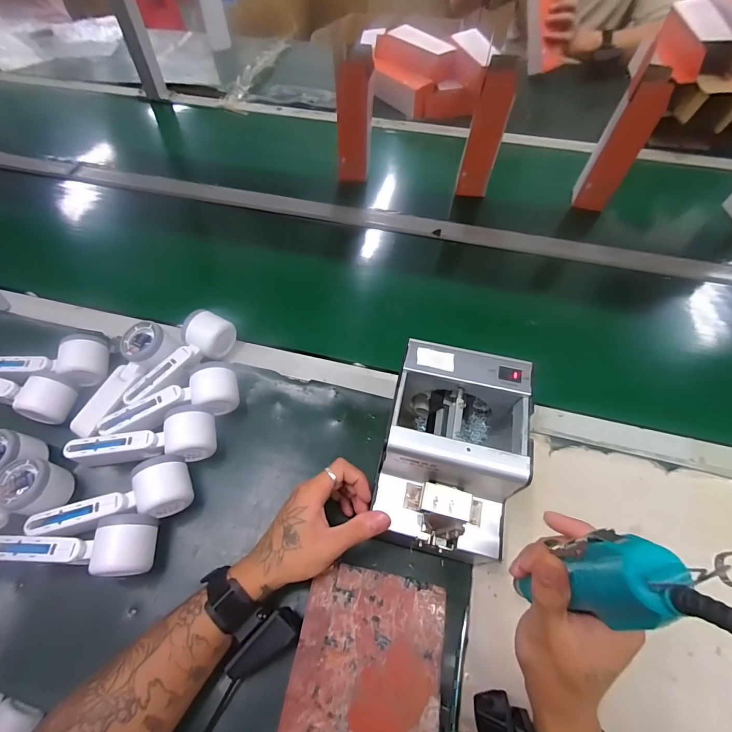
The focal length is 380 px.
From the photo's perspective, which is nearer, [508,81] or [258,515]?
[258,515]

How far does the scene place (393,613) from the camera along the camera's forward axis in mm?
357

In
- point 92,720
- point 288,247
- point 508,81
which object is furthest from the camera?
point 288,247

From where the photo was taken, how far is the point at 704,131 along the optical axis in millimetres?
869

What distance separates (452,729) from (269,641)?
184mm

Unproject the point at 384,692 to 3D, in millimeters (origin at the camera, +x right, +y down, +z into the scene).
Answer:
(14, 285, 326)

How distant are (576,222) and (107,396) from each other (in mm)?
867

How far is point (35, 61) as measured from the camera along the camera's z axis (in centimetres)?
109.3

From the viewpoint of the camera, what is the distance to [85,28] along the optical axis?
107.7cm

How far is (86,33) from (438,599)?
63.73 inches

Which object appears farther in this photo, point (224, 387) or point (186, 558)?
point (224, 387)

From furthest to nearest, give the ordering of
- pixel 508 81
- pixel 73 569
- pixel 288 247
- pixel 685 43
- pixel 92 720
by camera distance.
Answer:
pixel 288 247, pixel 685 43, pixel 508 81, pixel 73 569, pixel 92 720

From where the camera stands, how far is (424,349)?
38.6 centimetres

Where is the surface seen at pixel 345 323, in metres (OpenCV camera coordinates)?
(-0.088, -0.162, 1.491)

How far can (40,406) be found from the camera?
0.455 meters

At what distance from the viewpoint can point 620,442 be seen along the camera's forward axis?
0.499 metres

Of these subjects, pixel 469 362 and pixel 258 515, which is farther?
pixel 258 515

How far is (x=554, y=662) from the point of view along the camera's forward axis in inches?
10.50

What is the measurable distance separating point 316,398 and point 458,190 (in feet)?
1.679

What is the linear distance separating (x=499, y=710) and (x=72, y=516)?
44.5 cm

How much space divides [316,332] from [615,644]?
1.324 m

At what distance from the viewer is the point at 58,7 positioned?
1.385m

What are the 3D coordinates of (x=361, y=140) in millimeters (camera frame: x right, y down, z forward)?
(-14, -422, 733)
